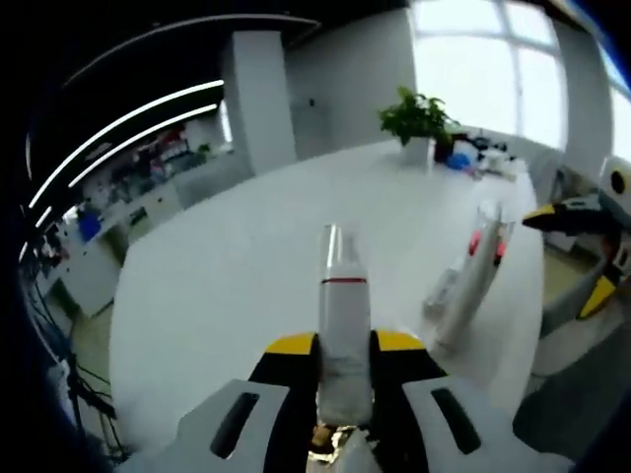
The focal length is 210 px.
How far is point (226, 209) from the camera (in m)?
0.679
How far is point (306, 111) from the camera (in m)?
2.694
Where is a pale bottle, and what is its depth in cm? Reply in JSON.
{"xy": [345, 341], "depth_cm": 9.9}
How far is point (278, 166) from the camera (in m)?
2.590
